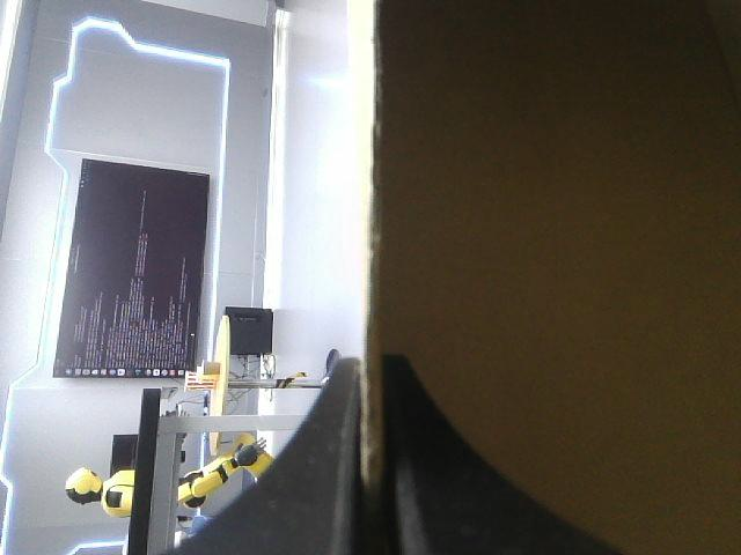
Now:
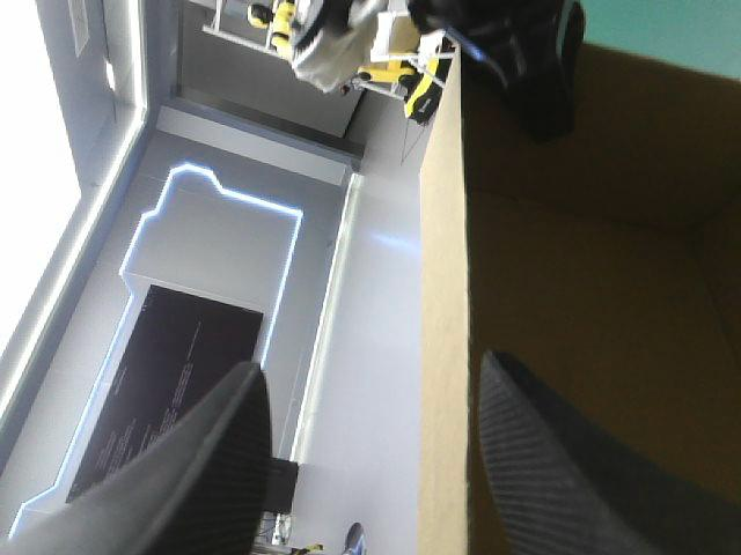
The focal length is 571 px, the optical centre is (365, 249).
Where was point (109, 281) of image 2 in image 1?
[37, 161]
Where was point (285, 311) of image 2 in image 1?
[231, 169]
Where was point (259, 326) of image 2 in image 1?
[208, 188]
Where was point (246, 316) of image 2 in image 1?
[191, 179]
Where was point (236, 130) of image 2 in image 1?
out of view
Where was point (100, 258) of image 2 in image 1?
[19, 137]
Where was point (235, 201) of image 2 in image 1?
[152, 57]
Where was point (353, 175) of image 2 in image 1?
[278, 12]
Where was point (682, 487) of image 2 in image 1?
on the gripper
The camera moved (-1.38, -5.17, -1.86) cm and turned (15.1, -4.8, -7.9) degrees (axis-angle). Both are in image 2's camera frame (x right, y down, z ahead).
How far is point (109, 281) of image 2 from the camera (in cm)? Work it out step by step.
In image 1: (37, 161)
Lens distortion: small
Corrected for the turn = (37, 161) rotated by (-15.1, 4.8, 7.9) degrees = (106, 274)
Shift in y = 274 - 281 = -7 px, too small to triangulate
Estimated depth ~ 474.9 cm
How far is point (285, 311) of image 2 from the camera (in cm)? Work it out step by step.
In image 1: (231, 169)
Lens distortion: small
Corrected for the turn = (231, 169) rotated by (-15.1, 4.8, 7.9) degrees = (283, 306)
Shift in y = 306 - 311 = -5 px, too small to triangulate
Estimated depth ~ 514.1 cm
